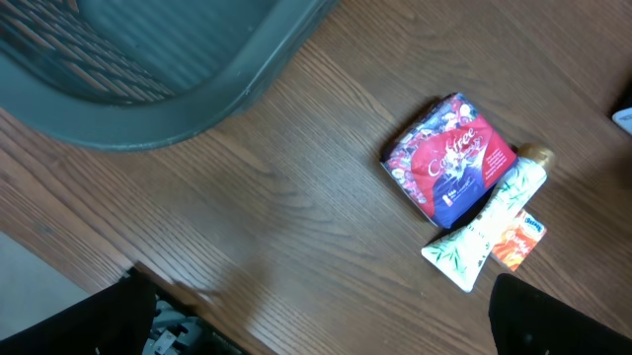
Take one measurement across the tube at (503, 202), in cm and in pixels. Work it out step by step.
Physical span ≈ 21.7 cm
Edge pixels: (444, 272), (549, 149)
Span in the image = sqrt((549 - 444)^2 + (272 - 149)^2) = 162 px
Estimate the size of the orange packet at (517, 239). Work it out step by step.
Physical span ≈ 7.4 cm
Edge pixels: (499, 262), (534, 220)
Span in the image = sqrt((534 - 499)^2 + (262 - 220)^2) = 55 px
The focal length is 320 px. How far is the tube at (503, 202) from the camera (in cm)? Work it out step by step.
Depth = focal length * physical span / span in the image = 320 * 21.7 / 162 = 42.9 cm
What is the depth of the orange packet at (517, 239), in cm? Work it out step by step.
Depth = focal length * physical span / span in the image = 320 * 7.4 / 55 = 43.1 cm
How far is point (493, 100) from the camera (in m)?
0.446
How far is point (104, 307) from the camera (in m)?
0.070
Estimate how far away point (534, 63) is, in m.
0.452
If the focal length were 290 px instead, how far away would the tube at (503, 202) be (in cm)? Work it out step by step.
Depth = focal length * physical span / span in the image = 290 * 21.7 / 162 = 38.8 cm
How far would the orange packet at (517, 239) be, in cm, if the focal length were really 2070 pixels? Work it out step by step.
Depth = focal length * physical span / span in the image = 2070 * 7.4 / 55 = 278.5 cm
